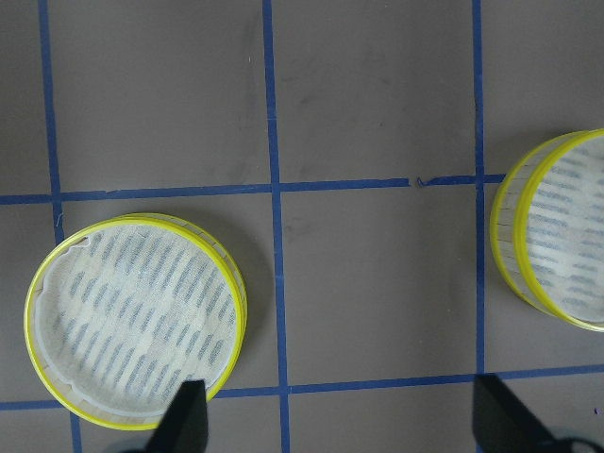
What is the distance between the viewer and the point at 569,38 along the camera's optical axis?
1.637 ft

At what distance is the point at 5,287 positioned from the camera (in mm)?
490

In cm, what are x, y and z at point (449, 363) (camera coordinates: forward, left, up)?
(52.5, -17.1, -16.9)

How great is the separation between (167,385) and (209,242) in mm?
167

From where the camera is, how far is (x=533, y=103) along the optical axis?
0.504 m

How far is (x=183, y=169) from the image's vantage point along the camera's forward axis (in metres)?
0.490

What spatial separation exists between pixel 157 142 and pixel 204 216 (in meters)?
0.097

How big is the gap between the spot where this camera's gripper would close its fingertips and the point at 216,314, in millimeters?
339

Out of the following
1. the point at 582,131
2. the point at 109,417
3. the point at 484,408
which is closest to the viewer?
the point at 484,408

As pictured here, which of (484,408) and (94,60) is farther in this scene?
(94,60)

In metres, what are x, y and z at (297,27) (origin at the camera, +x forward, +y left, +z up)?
(0.483, 0.011, 0.217)

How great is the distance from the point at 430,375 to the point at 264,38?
43.6 centimetres

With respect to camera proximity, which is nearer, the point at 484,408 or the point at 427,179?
the point at 484,408

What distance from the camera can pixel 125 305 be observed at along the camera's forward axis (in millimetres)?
473

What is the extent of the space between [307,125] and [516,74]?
0.814ft

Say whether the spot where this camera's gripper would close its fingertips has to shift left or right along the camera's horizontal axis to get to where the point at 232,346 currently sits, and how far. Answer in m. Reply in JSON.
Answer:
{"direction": "left", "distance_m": 0.087}

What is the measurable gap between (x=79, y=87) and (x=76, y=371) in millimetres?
310

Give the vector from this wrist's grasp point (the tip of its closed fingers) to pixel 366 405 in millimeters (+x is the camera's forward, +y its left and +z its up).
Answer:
(364, -60, -158)

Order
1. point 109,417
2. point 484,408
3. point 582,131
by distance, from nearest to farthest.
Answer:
point 484,408 → point 109,417 → point 582,131

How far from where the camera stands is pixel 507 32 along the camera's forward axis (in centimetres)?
49.5

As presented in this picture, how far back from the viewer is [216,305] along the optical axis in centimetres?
47.7

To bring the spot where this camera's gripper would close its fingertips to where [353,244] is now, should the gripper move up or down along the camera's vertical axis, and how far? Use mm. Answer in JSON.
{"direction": "up", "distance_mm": 35}

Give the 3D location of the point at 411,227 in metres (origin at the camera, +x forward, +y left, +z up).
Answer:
(0.509, -0.120, -0.005)

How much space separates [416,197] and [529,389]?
10.88 inches

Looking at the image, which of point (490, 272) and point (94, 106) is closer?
point (94, 106)

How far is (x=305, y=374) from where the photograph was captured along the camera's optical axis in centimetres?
51.6

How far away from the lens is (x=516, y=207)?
1.513 feet
